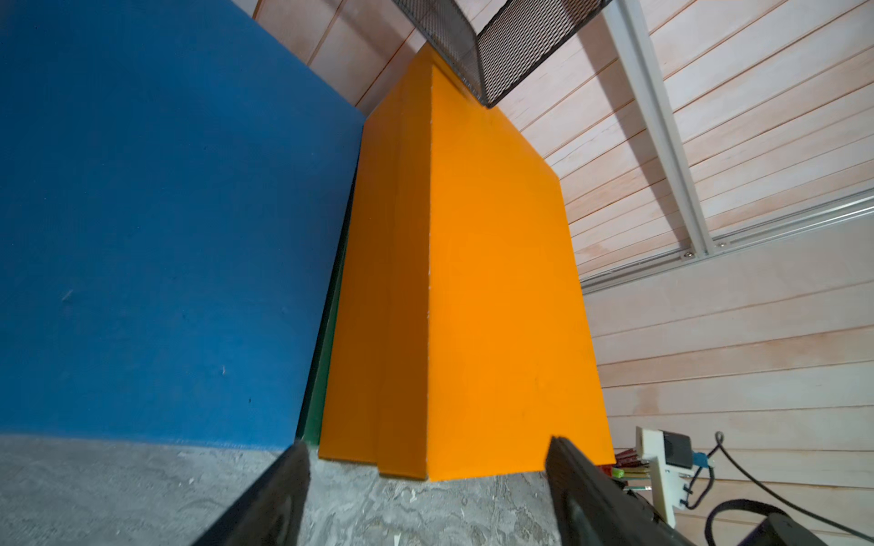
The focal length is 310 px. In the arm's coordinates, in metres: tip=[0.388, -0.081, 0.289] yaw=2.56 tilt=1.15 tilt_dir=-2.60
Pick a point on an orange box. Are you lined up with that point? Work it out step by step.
Orange box: pixel (462, 378)
Spot straight below the gripper: (257, 455)
Gap right in the image ≈ 0.065 m
Gap up in the image ≈ 0.036 m
Image right, in the arm's axes = (cos(yaw), sin(yaw)) = (cos(2.56), sin(2.56)) = (-0.836, 0.549)
Image up, in the arm's axes = (-sin(yaw), cos(yaw)) = (-0.549, -0.836)
Move = gap right × image right + gap up × image up = 0.065 × (-0.836, 0.549) + 0.036 × (-0.549, -0.836) = (-0.074, 0.006) m
New position = tip + move = (0.388, -0.081) + (-0.074, 0.006) = (0.314, -0.075) m
Length of the move = √((-0.074)² + 0.006²) = 0.074 m
Lined up (within 0.02 m)? 0.074 ≥ 0.02, so no
